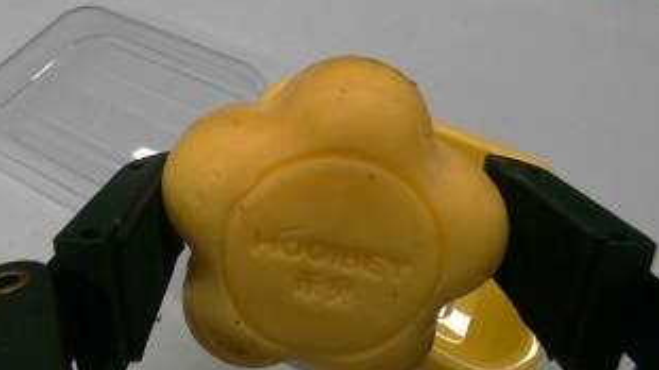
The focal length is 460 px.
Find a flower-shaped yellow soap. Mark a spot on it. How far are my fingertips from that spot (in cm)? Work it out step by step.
Where the fingertips would meet: at (324, 194), depth ≈ 11.2 cm
Flower-shaped yellow soap: at (336, 215), depth ≈ 7.0 cm
Forward = object depth − fingertip depth = 7.0 − 11.2 = -4.2 cm
Right of the fingertips ≈ -0.1 cm
Down from the fingertips ≈ 0.1 cm
Total distance = √(forward² + right² + down²) = √((-4.2)² + (-0.1)² + 0.1²) = 4.2 cm
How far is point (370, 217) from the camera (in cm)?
7.0
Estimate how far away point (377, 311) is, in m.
0.07
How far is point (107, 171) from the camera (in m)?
0.22
